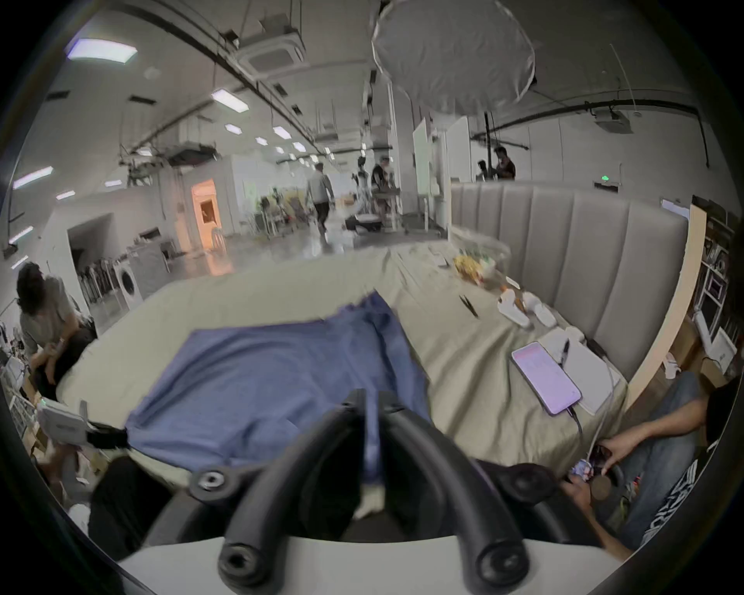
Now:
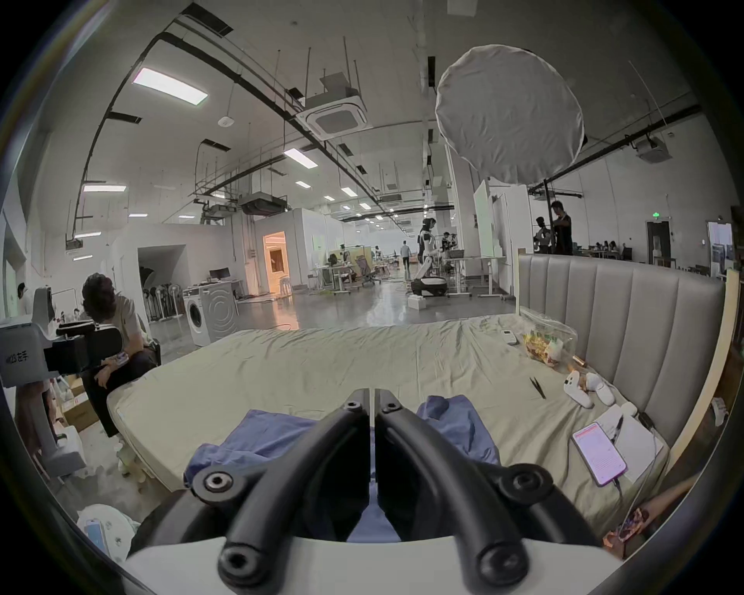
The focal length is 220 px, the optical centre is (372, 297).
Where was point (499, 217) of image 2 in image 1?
[438, 157]
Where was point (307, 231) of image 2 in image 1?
[238, 177]
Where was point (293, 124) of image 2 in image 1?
[224, 66]
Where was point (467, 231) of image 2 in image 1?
[405, 170]
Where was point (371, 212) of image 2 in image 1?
[306, 154]
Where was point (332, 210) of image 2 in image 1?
[264, 154]
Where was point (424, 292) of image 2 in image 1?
[358, 229]
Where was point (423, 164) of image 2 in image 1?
[362, 103]
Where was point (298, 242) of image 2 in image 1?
[228, 190]
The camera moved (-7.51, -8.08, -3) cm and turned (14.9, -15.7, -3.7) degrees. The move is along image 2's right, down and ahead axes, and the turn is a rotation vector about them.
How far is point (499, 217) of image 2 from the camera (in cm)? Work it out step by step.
Same point in image 1: (438, 157)
Lens distortion: too large to triangulate
Depth ≈ 344.7 cm
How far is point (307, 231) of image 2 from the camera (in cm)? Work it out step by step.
Same point in image 1: (238, 177)
Lens distortion: too large to triangulate
Depth ≈ 733.8 cm
